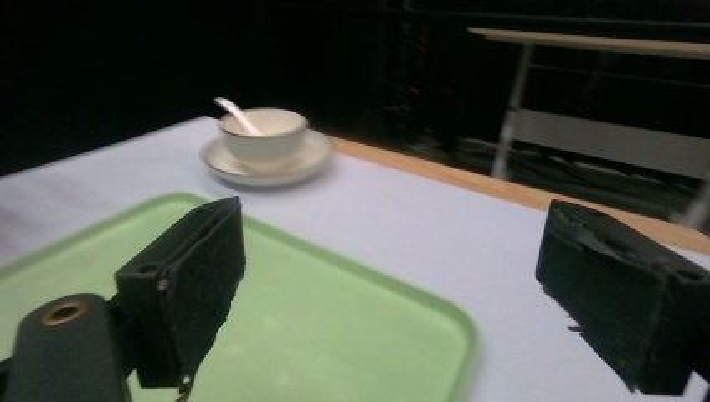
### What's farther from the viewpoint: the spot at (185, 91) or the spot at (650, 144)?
The spot at (650, 144).

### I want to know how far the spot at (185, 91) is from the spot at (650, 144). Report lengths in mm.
Around 1720 millimetres.

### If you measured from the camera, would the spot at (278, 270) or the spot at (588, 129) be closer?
The spot at (278, 270).

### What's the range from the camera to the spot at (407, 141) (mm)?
Around 2152 millimetres.

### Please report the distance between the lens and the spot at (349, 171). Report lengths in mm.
Around 522 millimetres.

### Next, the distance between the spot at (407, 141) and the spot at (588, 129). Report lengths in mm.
Around 916 millimetres.

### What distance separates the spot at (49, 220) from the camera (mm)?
Around 399 millimetres.

